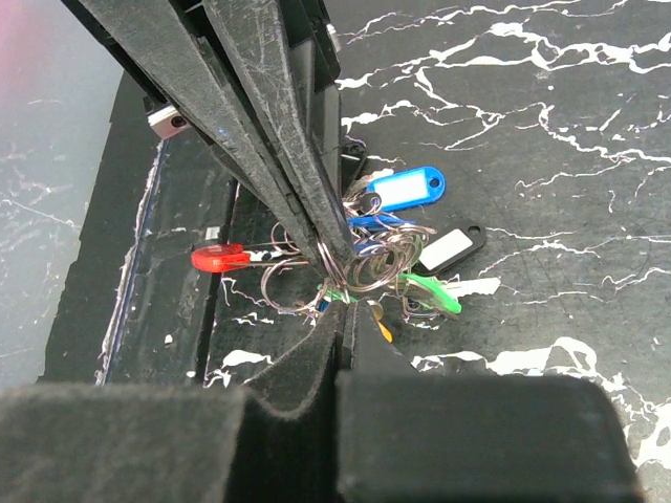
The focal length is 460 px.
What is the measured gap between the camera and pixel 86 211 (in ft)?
1.188

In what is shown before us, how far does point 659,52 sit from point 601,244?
0.129 meters

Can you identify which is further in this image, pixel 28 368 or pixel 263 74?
pixel 28 368

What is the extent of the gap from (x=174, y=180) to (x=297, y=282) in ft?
0.450

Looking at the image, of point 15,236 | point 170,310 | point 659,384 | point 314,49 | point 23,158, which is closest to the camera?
point 314,49

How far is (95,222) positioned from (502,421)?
0.376 m

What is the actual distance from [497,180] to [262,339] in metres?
0.167

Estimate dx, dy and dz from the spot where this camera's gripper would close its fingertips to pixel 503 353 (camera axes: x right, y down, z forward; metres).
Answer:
(0.081, 0.033, 0.075)

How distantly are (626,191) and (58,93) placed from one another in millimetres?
467

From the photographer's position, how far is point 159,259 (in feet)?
1.062

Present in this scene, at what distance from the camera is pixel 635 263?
0.715 ft

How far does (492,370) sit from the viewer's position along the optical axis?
223 millimetres

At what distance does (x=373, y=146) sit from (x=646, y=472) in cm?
22.8

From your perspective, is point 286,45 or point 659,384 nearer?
point 286,45

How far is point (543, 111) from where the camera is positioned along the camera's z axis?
0.265 m

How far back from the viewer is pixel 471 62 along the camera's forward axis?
11.64 inches

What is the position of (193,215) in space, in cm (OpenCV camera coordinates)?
(-9.9, -2.5, 32.9)

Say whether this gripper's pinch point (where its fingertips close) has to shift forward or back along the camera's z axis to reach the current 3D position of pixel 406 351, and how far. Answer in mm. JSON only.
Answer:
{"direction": "forward", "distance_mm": 92}

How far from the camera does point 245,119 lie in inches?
5.03

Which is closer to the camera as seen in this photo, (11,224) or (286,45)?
(286,45)

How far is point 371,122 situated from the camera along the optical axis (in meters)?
0.305

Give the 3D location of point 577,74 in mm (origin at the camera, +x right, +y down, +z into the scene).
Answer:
(148, -108, 267)

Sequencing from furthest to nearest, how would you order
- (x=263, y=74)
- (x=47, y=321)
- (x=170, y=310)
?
(x=47, y=321)
(x=170, y=310)
(x=263, y=74)

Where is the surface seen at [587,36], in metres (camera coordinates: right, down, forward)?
(0.159, -0.136, 0.274)

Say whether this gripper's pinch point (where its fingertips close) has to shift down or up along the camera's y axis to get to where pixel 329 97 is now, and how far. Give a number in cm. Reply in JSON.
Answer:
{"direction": "up", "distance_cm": 7.8}

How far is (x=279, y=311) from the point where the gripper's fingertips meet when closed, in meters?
0.133

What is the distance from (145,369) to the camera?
0.296 m
